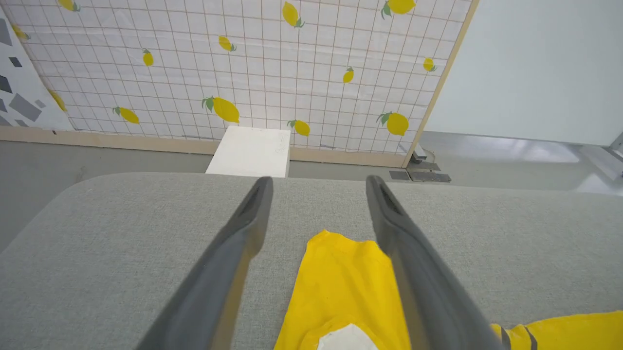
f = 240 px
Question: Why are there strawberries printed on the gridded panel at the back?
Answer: The fruits printed on that panel are lemons, not strawberries.

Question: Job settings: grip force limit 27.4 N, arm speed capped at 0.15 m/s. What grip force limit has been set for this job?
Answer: 27.4 N

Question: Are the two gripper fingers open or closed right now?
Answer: Open

Question: What is the distance between the camera and the lemon-patterned grid panel at (243, 72)? Tell me briefly.
Answer: About 721 mm.

Question: Judging from the image, how far is the spot at (251, 151) from the lemon-patterned grid panel at (243, 72)? Tell me briefly.
Answer: They're about 243 mm apart.

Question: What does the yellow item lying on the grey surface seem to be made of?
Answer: Fabric

